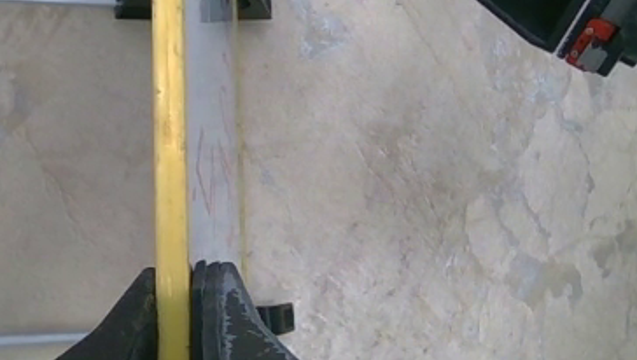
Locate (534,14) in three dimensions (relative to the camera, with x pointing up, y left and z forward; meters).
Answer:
(0.055, -0.070, 0.255)

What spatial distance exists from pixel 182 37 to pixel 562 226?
0.339 m

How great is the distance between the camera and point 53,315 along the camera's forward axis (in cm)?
31.6

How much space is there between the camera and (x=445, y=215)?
39.8cm

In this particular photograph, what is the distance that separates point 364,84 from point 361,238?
79 millimetres

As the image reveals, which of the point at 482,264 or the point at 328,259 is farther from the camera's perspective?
the point at 482,264

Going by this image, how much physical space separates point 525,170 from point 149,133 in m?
0.206

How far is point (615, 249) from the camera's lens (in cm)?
43.7

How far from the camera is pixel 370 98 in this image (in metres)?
0.389

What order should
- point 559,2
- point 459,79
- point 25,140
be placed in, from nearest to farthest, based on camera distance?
1. point 559,2
2. point 25,140
3. point 459,79

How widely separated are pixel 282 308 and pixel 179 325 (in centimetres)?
22.8

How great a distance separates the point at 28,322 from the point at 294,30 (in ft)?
0.617

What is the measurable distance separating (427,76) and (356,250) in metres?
0.102

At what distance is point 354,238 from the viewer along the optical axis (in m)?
0.376

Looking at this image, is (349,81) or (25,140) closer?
(25,140)

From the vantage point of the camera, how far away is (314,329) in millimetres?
362

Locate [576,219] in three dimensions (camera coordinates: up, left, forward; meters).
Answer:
(-0.021, -0.139, 0.430)

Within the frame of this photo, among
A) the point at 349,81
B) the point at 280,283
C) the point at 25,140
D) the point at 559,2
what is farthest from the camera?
the point at 349,81

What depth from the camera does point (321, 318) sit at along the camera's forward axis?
1.194ft

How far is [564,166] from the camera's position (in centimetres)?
43.1

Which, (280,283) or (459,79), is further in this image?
(459,79)

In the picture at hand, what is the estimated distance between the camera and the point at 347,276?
14.65 inches

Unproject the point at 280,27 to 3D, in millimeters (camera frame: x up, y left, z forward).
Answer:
(77, 20, 375)
